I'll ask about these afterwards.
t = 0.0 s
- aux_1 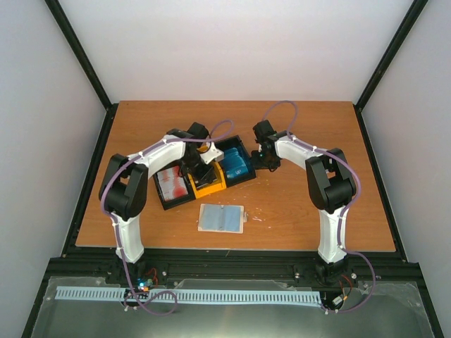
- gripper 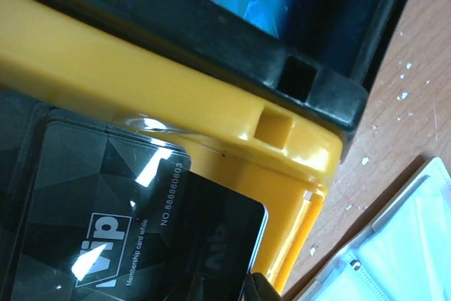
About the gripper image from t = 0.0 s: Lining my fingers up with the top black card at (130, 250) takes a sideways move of 3 cm to the left.
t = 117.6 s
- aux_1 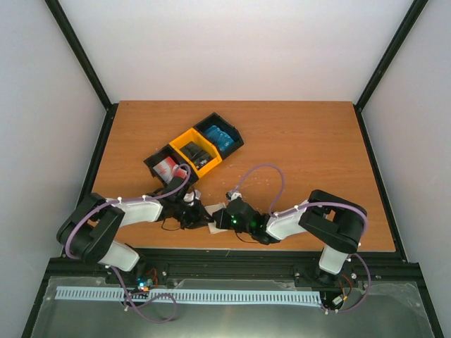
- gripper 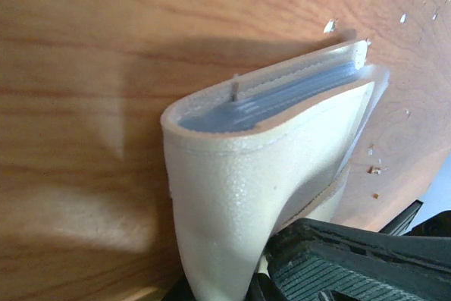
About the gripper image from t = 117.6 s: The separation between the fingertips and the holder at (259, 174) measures 5 cm.
